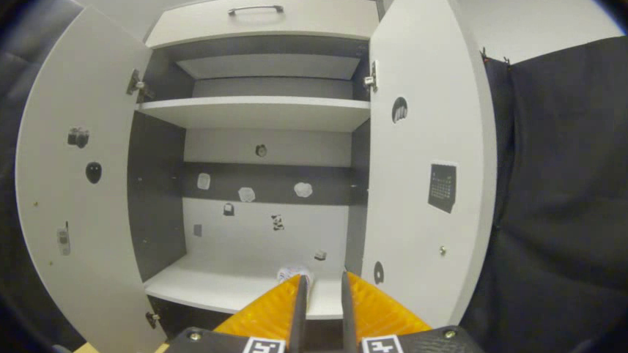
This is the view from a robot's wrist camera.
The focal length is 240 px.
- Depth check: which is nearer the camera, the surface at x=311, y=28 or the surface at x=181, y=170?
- the surface at x=311, y=28
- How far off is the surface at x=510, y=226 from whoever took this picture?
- 731 mm
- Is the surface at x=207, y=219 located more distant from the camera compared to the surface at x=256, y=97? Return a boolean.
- true
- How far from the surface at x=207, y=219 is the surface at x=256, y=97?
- 459 mm
